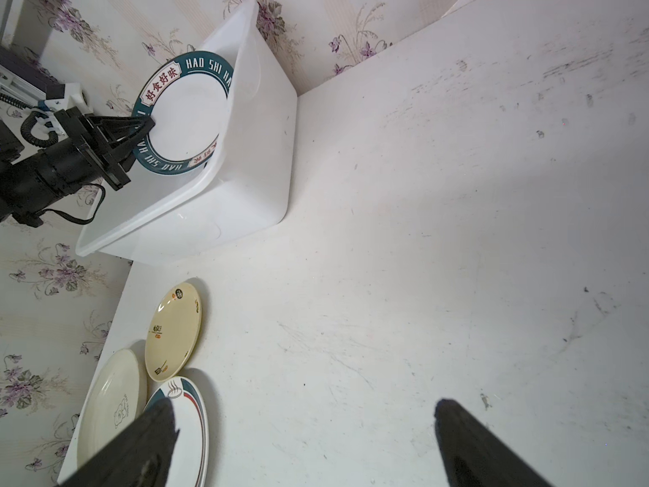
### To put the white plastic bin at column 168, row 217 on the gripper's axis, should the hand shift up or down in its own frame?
down

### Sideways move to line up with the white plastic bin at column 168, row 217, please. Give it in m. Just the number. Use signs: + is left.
+0.184

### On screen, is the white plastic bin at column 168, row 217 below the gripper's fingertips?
no

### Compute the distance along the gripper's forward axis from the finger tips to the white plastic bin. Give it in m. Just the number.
0.307

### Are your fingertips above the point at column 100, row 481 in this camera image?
yes

